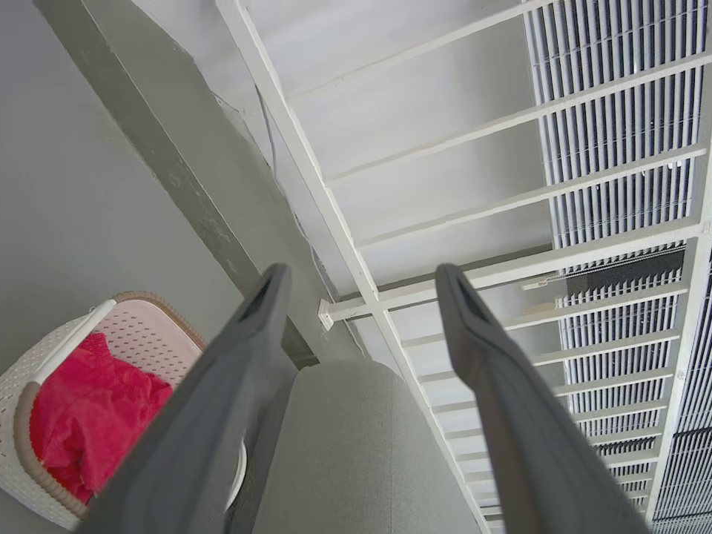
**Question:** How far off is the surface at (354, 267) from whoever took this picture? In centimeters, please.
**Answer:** 93.1 cm.

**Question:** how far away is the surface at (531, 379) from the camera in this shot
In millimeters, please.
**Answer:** 71 mm.

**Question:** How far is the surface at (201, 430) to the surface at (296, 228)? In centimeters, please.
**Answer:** 100.4 cm.

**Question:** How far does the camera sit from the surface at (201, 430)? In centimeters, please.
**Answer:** 6.6 cm.

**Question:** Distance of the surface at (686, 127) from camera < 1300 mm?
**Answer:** Yes.

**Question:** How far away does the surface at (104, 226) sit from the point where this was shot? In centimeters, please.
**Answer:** 55.4 cm.

